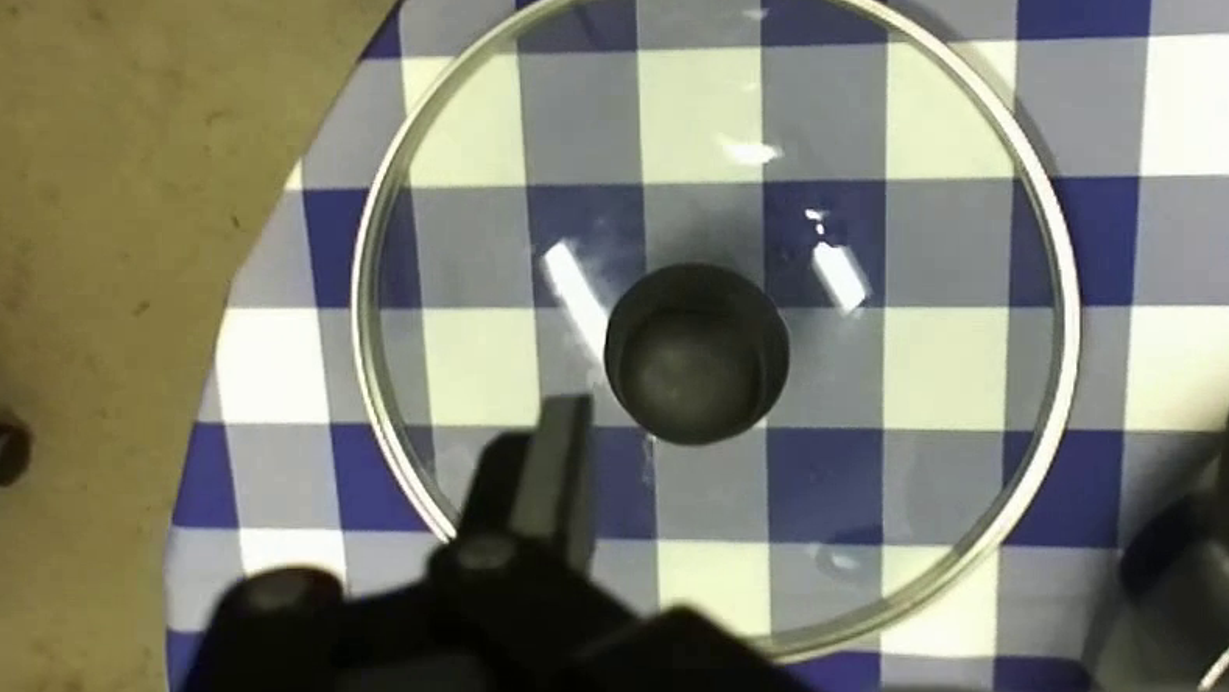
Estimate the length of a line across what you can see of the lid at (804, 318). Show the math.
Real size ≈ 25.0 cm
Edges: (382, 167), (1066, 413)
Size in the image = sqrt((1066 - 382)^2 + (413 - 167)^2) = 727 px
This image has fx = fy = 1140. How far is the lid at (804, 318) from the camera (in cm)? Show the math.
Depth = focal length * real size / size in the image = 1140 * 25.0 / 727 = 39.2 cm
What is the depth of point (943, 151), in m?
0.376
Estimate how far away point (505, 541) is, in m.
0.115
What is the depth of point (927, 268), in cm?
38.7
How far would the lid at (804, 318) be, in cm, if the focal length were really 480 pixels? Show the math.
Depth = focal length * real size / size in the image = 480 * 25.0 / 727 = 16.5 cm
